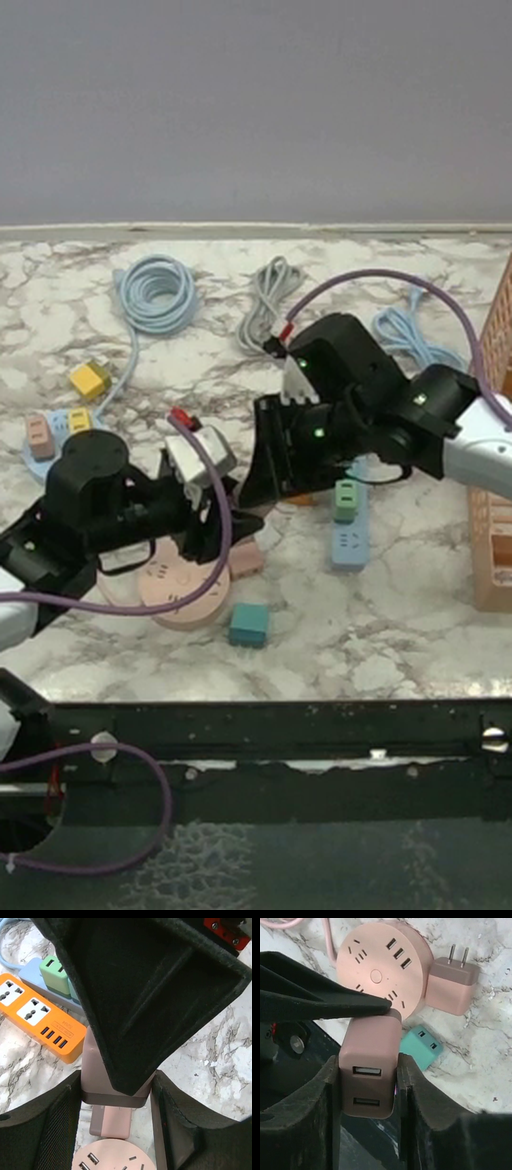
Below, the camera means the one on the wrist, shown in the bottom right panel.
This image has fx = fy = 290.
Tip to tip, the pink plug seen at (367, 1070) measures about 4.8 cm.
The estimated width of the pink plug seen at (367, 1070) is 2.5 cm.
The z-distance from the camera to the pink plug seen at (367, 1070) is 12.2 cm.
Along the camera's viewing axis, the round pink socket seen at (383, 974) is 29.1 cm out.
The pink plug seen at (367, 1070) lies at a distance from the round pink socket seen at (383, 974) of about 18.3 cm.
